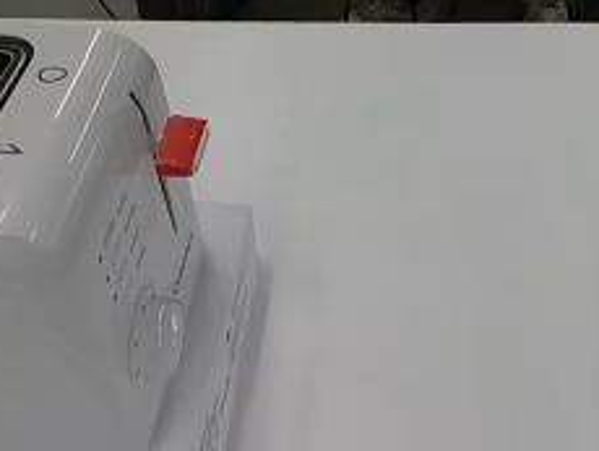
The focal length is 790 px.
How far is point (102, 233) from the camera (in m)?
0.344
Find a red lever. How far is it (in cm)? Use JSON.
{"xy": [183, 147], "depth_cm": 38.6}
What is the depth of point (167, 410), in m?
0.433
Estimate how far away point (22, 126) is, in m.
0.342
